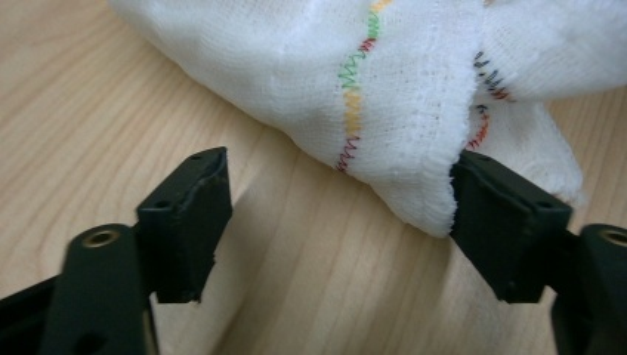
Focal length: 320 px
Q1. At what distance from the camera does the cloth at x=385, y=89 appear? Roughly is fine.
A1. 8cm.

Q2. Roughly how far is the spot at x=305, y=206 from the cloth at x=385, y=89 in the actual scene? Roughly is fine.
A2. 4cm.

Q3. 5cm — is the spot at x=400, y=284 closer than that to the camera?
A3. No.

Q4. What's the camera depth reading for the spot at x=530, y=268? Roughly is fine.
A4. 7cm.

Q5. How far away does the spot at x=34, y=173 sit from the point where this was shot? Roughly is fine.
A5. 11cm.

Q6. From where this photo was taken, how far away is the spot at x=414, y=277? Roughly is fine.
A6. 10cm.

